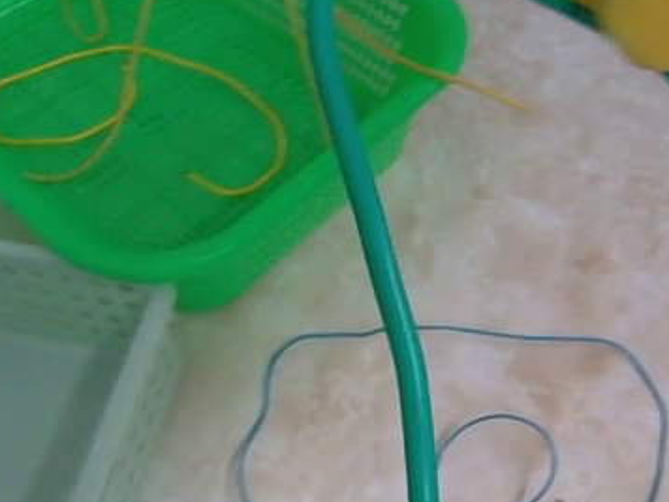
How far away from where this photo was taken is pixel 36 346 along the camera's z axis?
42.6cm

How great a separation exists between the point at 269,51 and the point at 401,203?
0.162 m

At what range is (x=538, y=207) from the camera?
0.471 m

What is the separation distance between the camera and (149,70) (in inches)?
21.71

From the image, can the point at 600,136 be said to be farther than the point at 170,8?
No

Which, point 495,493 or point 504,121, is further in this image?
point 504,121

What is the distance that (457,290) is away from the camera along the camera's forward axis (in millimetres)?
437

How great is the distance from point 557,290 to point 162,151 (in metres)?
0.269

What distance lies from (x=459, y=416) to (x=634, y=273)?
147mm

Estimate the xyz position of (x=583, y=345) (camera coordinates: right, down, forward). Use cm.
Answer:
(14.3, 5.4, 41.0)

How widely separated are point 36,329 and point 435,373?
8.60 inches

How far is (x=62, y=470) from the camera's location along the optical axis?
0.383 meters

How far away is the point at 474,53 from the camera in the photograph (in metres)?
0.560

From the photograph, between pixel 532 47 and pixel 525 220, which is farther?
pixel 532 47

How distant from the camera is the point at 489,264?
447 millimetres

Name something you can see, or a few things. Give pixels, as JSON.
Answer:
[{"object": "thin dark green cable", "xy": [380, 245]}]

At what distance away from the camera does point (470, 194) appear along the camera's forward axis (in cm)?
48.0

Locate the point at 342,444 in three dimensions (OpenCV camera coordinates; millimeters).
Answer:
(5, 102, 384)
